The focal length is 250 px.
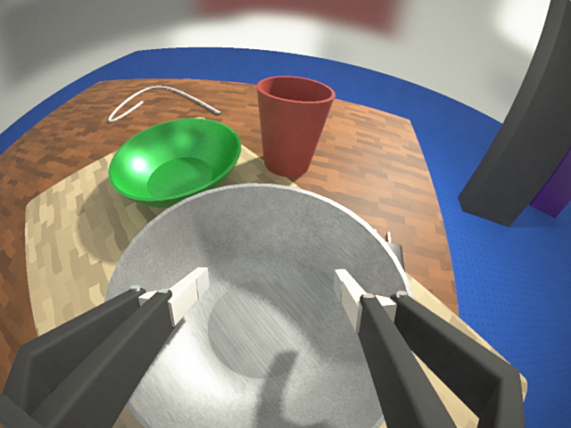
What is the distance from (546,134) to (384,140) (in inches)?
59.01

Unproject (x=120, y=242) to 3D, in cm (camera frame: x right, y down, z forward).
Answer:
(-14.1, 2.4, 18.0)

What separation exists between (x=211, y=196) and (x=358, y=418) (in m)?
0.153

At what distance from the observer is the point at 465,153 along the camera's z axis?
2.007 meters

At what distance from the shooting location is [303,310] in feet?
0.518

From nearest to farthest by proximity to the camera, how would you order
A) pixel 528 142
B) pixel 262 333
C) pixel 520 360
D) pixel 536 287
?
pixel 262 333, pixel 520 360, pixel 528 142, pixel 536 287

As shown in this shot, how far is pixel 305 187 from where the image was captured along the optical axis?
9.64 inches

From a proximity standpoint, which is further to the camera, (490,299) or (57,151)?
(490,299)

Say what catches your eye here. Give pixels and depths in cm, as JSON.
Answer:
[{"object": "cup", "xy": [292, 121], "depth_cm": 19.6}, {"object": "bowl", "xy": [259, 311], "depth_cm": 15.4}]

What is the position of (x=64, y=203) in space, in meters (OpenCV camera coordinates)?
(-0.244, -0.011, 0.198)

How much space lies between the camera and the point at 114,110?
34.4 centimetres

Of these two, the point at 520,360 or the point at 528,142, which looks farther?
the point at 528,142

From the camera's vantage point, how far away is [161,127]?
0.240 metres

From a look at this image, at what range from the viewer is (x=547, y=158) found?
898mm

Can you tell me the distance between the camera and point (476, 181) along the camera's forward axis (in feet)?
4.190

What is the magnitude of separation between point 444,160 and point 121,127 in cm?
226.9

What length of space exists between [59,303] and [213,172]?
0.192 m

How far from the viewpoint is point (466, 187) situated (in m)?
1.401
